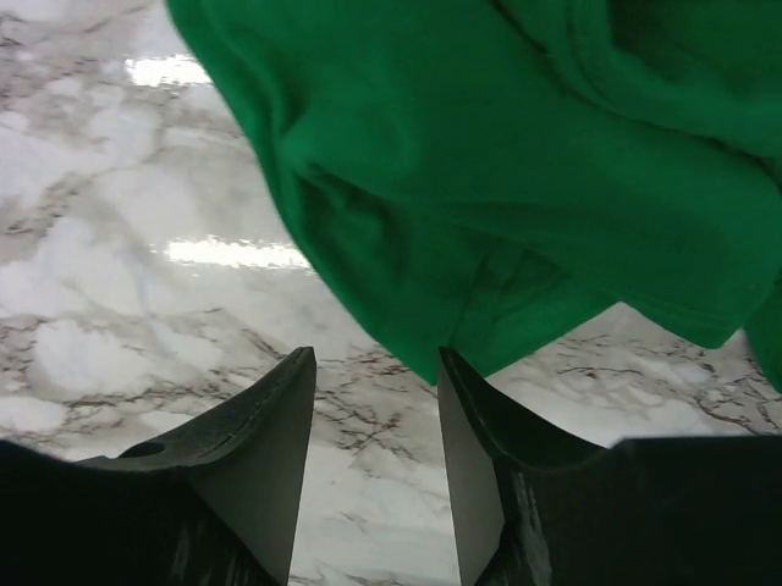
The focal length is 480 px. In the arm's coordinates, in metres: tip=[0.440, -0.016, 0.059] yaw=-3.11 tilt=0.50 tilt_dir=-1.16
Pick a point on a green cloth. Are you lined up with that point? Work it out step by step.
Green cloth: pixel (495, 171)
Going straight down, the gripper lands at: (397, 309)
Error right in the image ≈ 0.033 m
Error up in the image ≈ 0.061 m
Image right, in the arm's axes = (cos(yaw), sin(yaw)) = (cos(-3.11), sin(-3.11)) = (-1.000, -0.032)
Image up, in the arm's axes = (-sin(yaw), cos(yaw)) = (0.032, -1.000)
Move = error right × image right + error up × image up = 0.033 × (-1.000, -0.032) + 0.061 × (0.032, -1.000) = (-0.031, -0.062) m
New position = tip + move = (0.440, -0.016) + (-0.031, -0.062) = (0.409, -0.078) m
Distance to move = √((-0.031)² + (-0.062)²) = 0.069 m
Lined up (within 0.02 m)? 0.069 ≥ 0.02, so no
